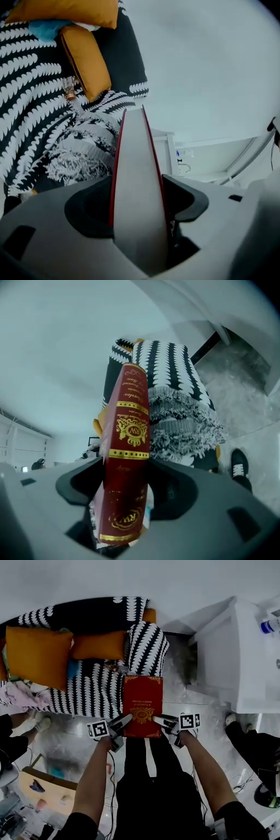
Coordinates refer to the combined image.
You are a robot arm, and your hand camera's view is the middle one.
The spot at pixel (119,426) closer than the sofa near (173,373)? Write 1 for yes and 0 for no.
1
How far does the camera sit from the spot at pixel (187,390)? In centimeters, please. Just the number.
19.3
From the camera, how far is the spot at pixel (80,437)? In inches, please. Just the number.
104.2
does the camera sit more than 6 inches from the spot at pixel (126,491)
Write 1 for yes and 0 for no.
0
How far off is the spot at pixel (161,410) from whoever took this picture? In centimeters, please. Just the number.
17.9
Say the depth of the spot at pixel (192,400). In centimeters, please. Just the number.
18.9
